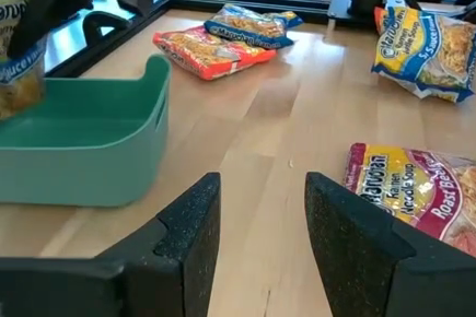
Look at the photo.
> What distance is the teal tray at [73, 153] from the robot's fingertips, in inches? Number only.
7.0
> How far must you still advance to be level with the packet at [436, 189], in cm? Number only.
13.0
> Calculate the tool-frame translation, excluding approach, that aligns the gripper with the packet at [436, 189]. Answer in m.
right: 0.141, down: 0.078
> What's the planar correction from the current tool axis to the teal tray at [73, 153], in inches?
left: 4.6, down: 1.8
